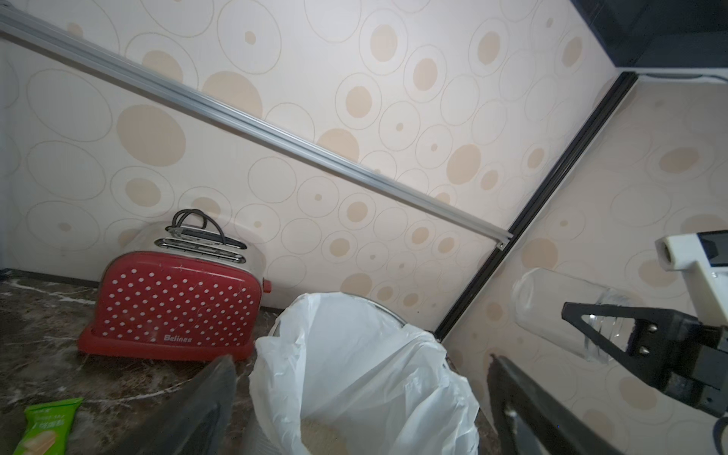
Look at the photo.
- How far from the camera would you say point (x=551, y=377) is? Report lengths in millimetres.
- 686 mm
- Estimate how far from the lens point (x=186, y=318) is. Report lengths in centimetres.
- 45.5 cm
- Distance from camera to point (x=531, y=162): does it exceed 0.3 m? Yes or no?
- Yes
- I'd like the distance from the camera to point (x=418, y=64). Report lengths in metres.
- 0.553 m
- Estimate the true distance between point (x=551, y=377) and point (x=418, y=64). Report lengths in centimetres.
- 82.5 cm
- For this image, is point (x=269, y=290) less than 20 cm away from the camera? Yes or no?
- No
